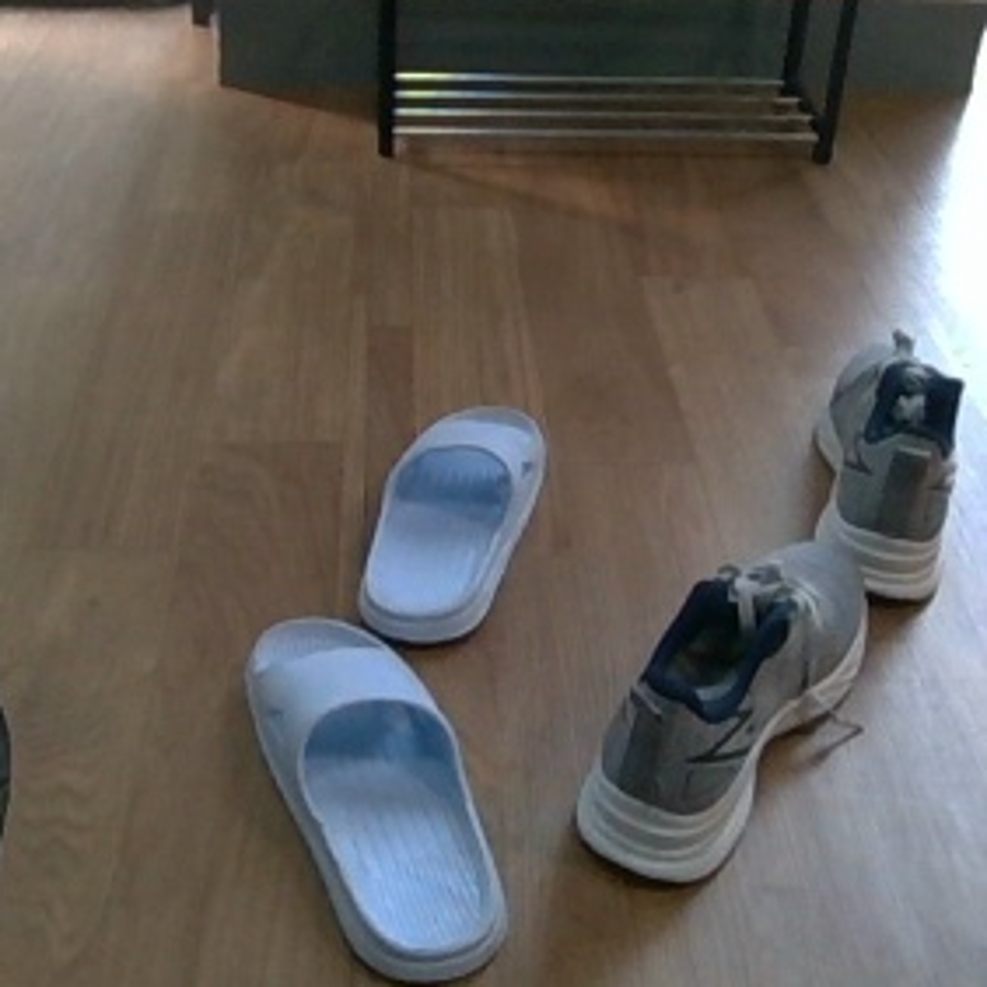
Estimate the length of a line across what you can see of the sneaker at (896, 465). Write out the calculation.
Physical size: about 8.3 cm
Edge pixels: (828, 459), (953, 470)
Apparent size = sqrt((953 - 828)^2 + (470 - 459)^2) = 125 px
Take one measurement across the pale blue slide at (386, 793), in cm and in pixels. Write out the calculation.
Physical size: about 9.3 cm
Edge pixels: (302, 832), (461, 759)
Apparent size = sqrt((461 - 302)^2 + (832 - 759)^2) = 175 px
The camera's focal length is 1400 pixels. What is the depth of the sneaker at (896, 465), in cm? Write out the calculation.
Depth = focal length * physical size / apparent size = 1400 * 8.3 / 125 = 93.0 cm
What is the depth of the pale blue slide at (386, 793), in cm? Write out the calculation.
Depth = focal length * physical size / apparent size = 1400 * 9.3 / 175 = 74.4 cm
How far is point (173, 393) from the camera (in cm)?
109.5
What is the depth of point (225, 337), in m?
1.174
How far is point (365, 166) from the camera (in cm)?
150.2
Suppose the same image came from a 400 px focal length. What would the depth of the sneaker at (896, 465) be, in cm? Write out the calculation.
Depth = focal length * physical size / apparent size = 400 * 8.3 / 125 = 26.6 cm
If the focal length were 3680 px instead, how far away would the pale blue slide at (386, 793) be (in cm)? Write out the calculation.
Depth = focal length * physical size / apparent size = 3680 * 9.3 / 175 = 195.6 cm
